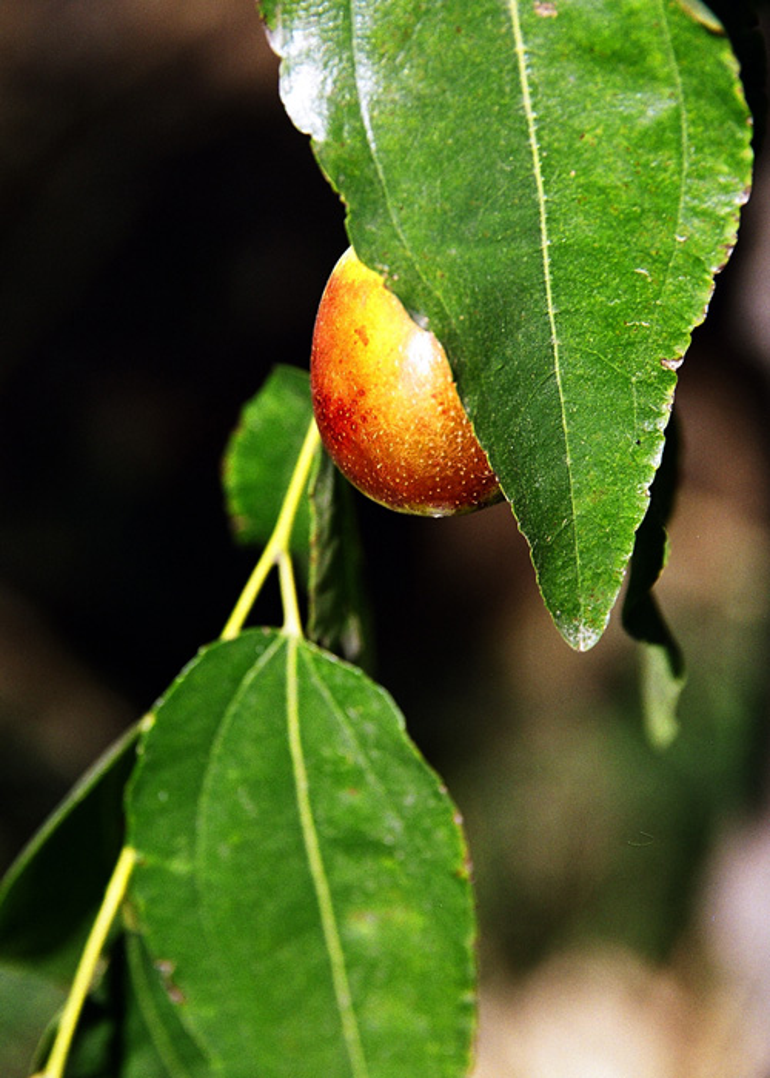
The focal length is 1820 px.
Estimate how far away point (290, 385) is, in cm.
20.4
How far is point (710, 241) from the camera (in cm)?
13.4
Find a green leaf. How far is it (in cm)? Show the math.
Location: (647, 607)
Opposite edges: (656, 746), (672, 422)
Size in the image = √((672 − 656)² + (746 − 422)²) = 324 px
Real size ≈ 3.0 cm
Distance = focal length × real size / size in the image = 1820 × 3.0 / 324 = 16.9 cm
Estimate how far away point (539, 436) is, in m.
0.134
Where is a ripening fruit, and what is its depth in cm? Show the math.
Location: (393, 402)
Opposite edges: (331, 273), (448, 513)
Size in the image = √((448 − 331)² + (513 − 273)²) = 267 px
Real size ≈ 2.1 cm
Distance = focal length × real size / size in the image = 1820 × 2.1 / 267 = 14.3 cm
